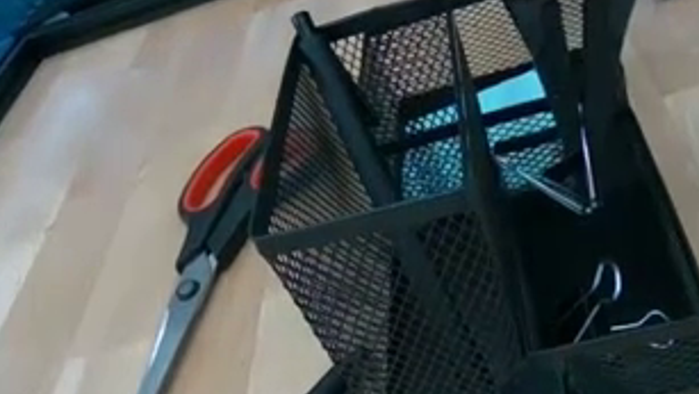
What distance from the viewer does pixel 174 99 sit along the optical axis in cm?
50.4

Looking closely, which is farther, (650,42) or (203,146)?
(203,146)

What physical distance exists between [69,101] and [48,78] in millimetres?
65

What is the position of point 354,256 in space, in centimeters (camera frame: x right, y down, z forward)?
(0.2, 1.4, 17.8)

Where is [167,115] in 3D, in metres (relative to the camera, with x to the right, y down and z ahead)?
(-0.110, -0.049, 0.490)

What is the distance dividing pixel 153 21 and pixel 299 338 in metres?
0.41

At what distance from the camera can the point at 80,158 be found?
1.602 feet

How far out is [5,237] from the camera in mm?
445

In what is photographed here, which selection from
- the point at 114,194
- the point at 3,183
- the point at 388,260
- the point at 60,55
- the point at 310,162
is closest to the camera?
the point at 388,260

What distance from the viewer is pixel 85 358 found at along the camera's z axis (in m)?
0.33

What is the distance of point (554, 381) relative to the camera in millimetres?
90

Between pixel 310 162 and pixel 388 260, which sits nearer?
pixel 388 260

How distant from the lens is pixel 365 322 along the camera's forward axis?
0.19 meters

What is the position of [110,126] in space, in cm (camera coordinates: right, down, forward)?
(-14.9, -4.3, 50.8)

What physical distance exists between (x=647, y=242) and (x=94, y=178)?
332 millimetres

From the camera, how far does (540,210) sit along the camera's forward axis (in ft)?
0.89

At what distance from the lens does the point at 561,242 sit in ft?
0.83

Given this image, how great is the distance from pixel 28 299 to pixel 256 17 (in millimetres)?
269

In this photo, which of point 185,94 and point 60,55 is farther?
point 60,55

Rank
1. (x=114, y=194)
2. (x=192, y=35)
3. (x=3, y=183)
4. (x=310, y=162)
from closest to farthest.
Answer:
1. (x=310, y=162)
2. (x=114, y=194)
3. (x=3, y=183)
4. (x=192, y=35)

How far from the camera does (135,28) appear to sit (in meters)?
0.63

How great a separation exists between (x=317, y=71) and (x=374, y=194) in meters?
0.04
